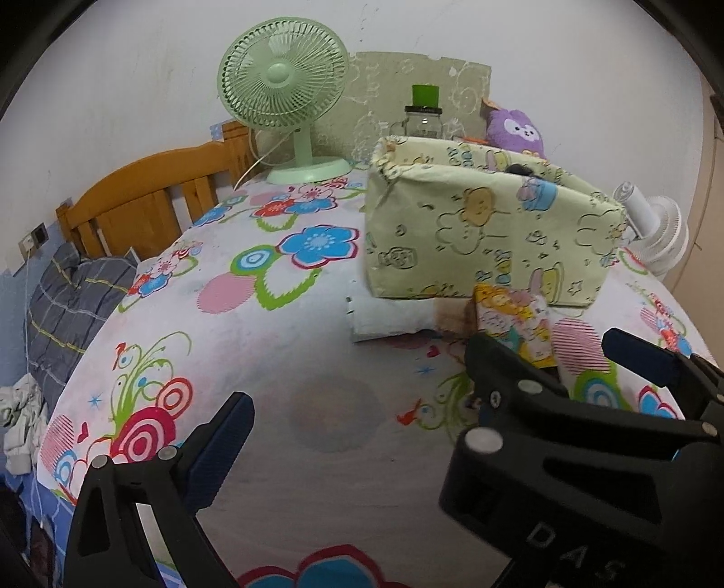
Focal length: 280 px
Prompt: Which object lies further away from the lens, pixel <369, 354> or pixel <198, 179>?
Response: Pixel <198, 179>.

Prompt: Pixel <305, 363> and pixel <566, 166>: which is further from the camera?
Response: Pixel <566, 166>.

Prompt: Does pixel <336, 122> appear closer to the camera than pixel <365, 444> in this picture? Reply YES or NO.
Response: NO.

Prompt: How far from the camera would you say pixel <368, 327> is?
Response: 16.2 centimetres.

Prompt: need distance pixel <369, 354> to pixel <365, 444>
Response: 5.7 centimetres.

